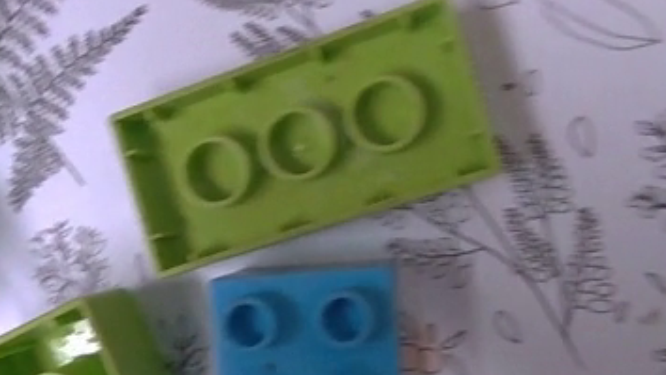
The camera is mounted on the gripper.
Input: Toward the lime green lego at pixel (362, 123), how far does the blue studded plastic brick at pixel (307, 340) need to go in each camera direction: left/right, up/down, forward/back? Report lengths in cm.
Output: 1.0 to the right, 3.8 up and 0.6 forward
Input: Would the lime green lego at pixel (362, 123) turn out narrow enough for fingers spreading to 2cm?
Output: nope
